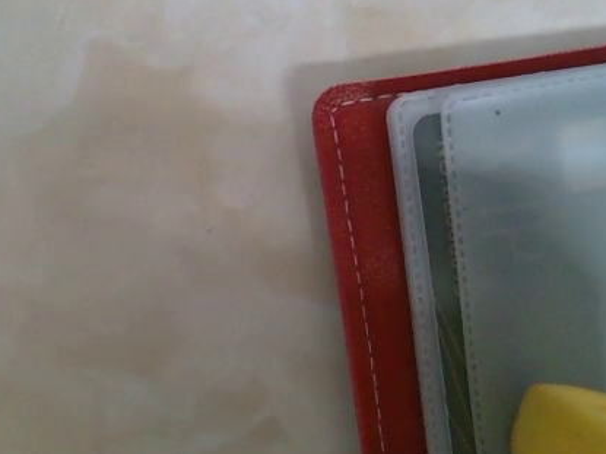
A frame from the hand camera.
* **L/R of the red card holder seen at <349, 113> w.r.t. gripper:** right
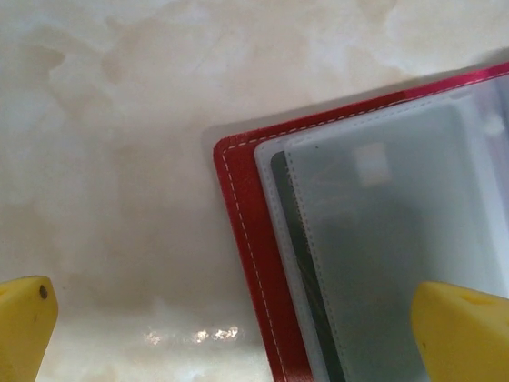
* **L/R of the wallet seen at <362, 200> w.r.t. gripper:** right
